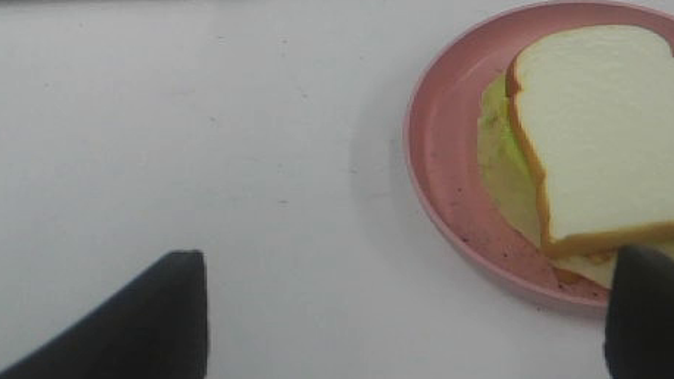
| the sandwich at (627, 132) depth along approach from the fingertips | 24.4 cm |
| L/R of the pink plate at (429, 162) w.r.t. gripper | right |
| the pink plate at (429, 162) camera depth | 42.6 cm |
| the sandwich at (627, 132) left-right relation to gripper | right |
